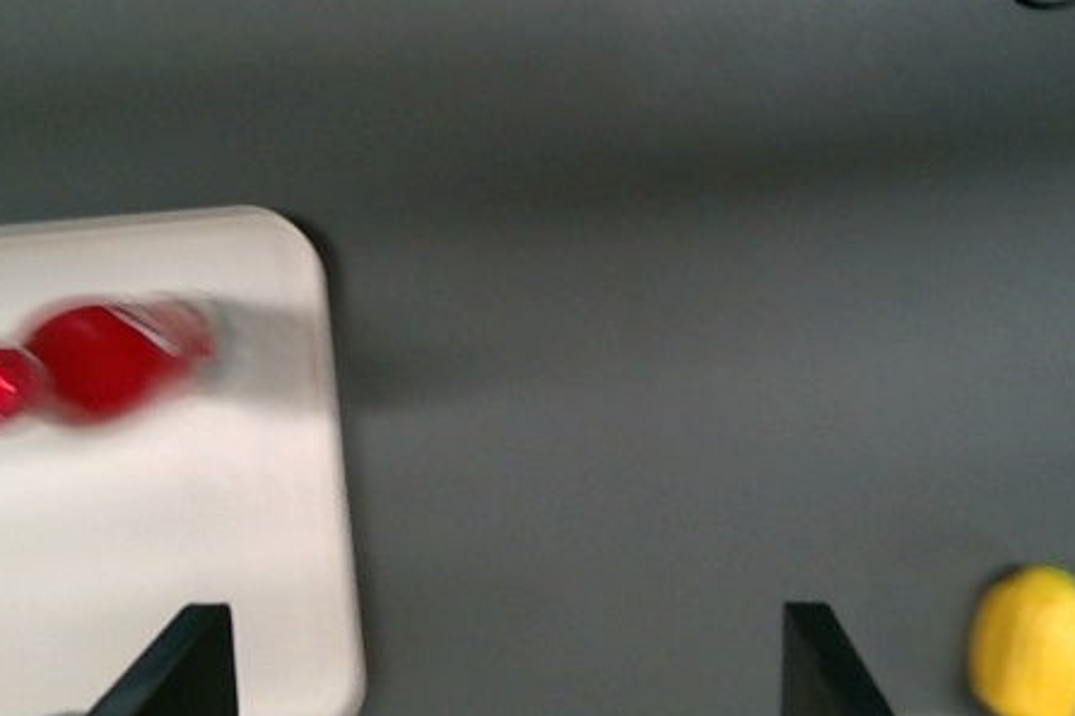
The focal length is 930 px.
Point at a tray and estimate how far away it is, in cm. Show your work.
Pixel: (39, 589)
Edges: (29, 226), (68, 709)
Span in the image = √((68 − 29)² + (709 − 226)²) = 485 px
Real span ≈ 24.2 cm
Distance from the camera = focal length × real span / span in the image = 930 × 24.2 / 485 = 46.4 cm
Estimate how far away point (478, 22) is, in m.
0.467
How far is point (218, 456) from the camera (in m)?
0.463
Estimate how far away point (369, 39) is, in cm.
46.4
